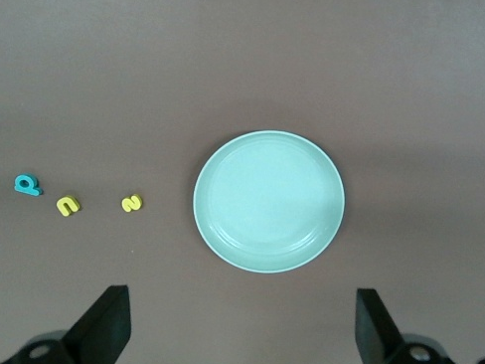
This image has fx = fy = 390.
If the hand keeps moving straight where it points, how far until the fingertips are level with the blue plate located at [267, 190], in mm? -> Approx. 358mm.
